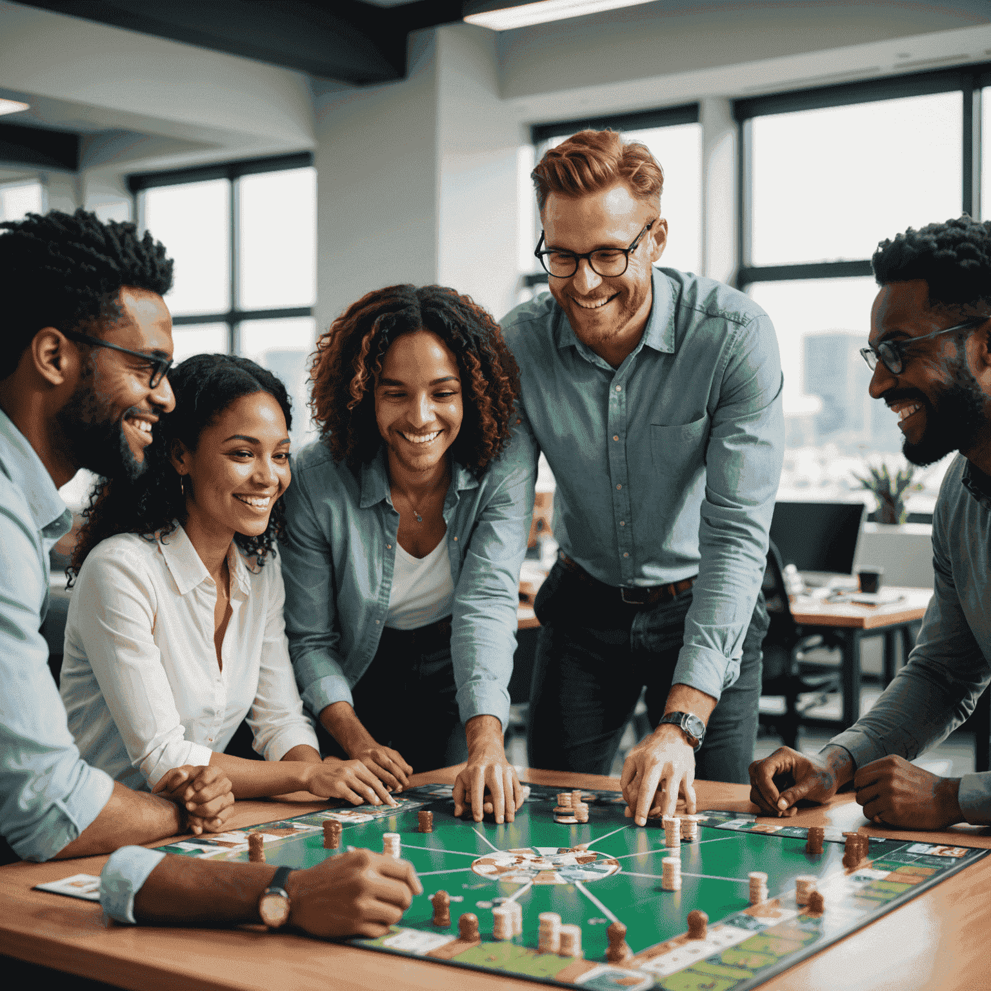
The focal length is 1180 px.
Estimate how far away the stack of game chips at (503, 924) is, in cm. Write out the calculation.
Opposite edges: (503, 903), (503, 940)
True size ≈ 3.9 cm
Size in pixels = 940 - 903 = 37 px
Depth = focal length · true size / size in pixels = 1180 · 3.9 / 37 = 124.4 cm
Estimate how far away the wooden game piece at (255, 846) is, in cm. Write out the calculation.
Opposite edges: (255, 831), (256, 863)
True size ≈ 4.2 cm
Size in pixels = √((256 - 255)² + (863 - 831)²) = 32 px
Depth = focal length · true size / size in pixels = 1180 · 4.2 / 32 = 154.9 cm
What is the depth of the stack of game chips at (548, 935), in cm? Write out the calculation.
Opposite edges: (550, 911), (549, 952)
True size ≈ 4.3 cm
Size in pixels = √((550 - 549)² + (952 - 911)²) = 41 px
Depth = focal length · true size / size in pixels = 1180 · 4.3 / 41 = 123.8 cm
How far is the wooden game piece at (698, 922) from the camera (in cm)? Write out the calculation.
Opposite edges: (697, 909), (697, 939)
True size ≈ 3.2 cm
Size in pixels = 939 - 909 = 30 px
Depth = focal length · true size / size in pixels = 1180 · 3.2 / 30 = 125.9 cm
